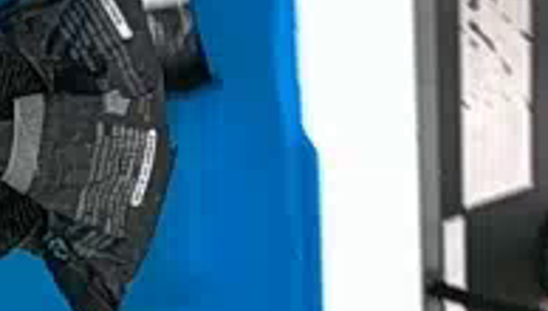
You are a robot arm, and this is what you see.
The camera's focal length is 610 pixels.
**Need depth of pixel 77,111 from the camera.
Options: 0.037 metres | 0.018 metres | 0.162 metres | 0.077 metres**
0.162 metres

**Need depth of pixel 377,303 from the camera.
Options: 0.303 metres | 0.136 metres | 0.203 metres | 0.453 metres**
0.453 metres

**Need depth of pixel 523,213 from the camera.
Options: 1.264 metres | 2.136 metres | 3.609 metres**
2.136 metres

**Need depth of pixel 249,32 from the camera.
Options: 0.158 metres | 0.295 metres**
0.295 metres

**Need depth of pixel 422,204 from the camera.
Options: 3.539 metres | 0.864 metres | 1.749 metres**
1.749 metres

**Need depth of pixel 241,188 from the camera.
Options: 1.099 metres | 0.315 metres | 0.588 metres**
0.315 metres

